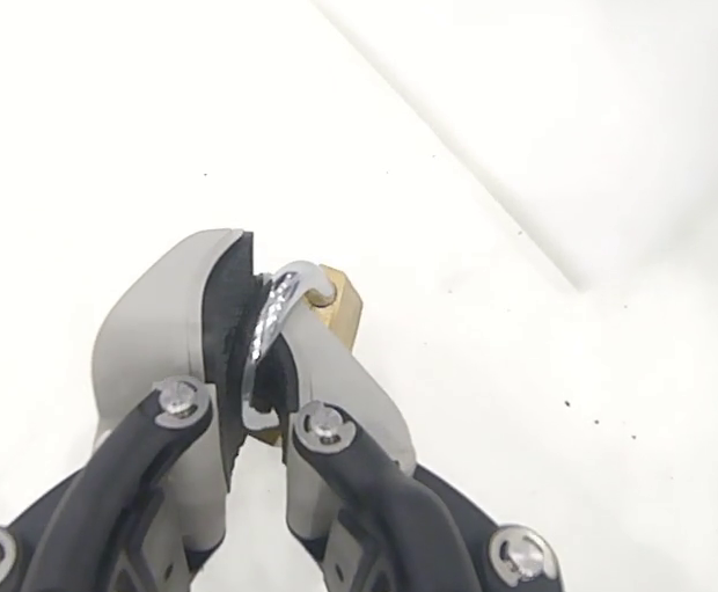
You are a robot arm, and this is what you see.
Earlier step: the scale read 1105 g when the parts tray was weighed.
Pixel (177, 56) — depth, in metres? Round it. Answer in a sentence. -> Relative to the camera, pixel (177, 56) sits at a depth of 0.18 m.
From where the camera stands, is pixel (37, 579) or the shackle at pixel (275, 322) closer? Answer in a sentence. -> Of pixel (37, 579) and the shackle at pixel (275, 322), the shallower in depth is pixel (37, 579).
Range to pixel (92, 68), in metres? Round it. Answer in a sentence. -> Seen from the camera, pixel (92, 68) lies at a depth of 0.17 m.
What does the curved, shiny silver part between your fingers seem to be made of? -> Polished metal
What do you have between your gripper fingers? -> A padlock, held by its shackle
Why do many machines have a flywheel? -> A flywheel stores rotational energy and helps keep the machine's speed steady.
For this image, determine the depth of pixel (711, 224). Give it in metres. Round it. Answer in a sentence. -> Along the camera's viewing axis, pixel (711, 224) is 0.20 m out.
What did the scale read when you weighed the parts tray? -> 1105 g
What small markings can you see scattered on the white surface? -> A few tiny dark specks
